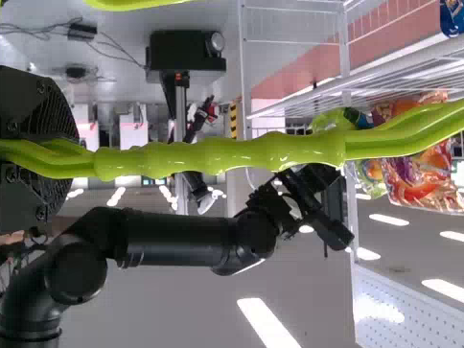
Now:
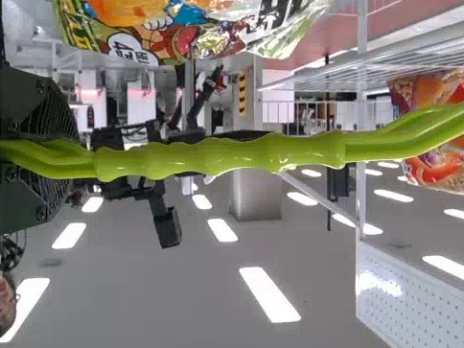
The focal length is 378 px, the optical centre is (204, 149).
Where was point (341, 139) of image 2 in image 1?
moved
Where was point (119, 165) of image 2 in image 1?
moved
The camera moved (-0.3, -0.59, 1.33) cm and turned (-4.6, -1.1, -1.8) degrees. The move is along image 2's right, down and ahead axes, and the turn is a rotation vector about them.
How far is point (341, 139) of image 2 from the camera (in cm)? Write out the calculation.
In image 1: it moved, so can't triangulate
Depth by eye ≈ 13.1 cm
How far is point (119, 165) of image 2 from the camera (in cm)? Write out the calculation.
In image 1: it moved, so can't triangulate
Depth by eye ≈ 13.7 cm
